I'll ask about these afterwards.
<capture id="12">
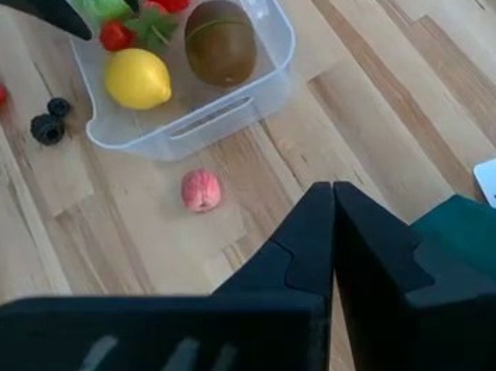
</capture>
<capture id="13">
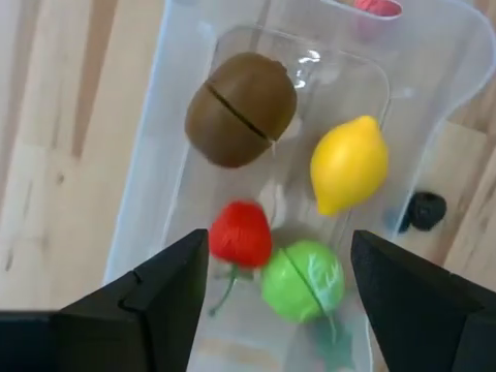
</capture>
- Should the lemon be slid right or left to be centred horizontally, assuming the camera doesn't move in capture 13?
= left
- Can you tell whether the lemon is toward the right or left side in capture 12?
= left
